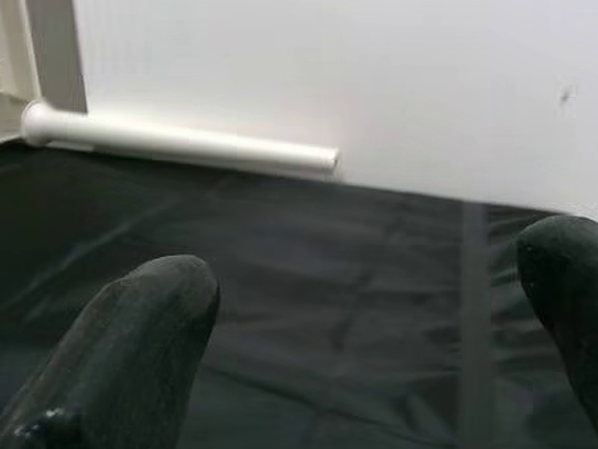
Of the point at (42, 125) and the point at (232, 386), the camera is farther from the point at (42, 125).
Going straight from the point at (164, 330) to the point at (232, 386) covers 0.196 m.
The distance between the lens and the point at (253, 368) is 0.277 m.
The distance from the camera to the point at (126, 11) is 0.591 m.
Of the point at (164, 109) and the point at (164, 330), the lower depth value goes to the point at (164, 330).
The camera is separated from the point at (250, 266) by 0.385 m.
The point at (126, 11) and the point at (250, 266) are 0.370 m apart.
